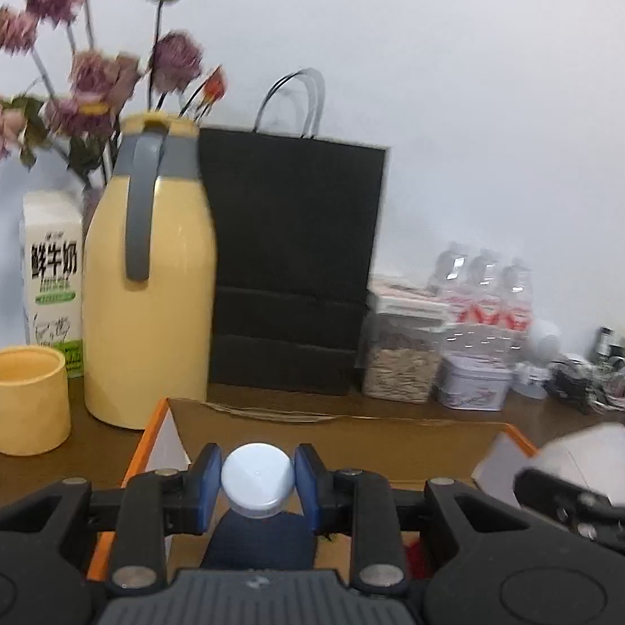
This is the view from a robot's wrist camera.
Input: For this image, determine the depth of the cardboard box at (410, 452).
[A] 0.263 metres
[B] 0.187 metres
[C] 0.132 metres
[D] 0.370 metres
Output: [D]
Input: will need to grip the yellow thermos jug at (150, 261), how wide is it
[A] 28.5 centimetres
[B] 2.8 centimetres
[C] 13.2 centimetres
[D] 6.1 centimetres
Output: [C]
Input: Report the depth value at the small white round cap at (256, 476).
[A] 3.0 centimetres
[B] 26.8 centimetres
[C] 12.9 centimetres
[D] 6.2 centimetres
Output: [C]
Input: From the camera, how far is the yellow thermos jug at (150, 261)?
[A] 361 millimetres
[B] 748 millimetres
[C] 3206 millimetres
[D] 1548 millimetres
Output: [A]
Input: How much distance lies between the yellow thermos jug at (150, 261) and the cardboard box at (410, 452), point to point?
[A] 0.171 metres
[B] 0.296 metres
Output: [B]
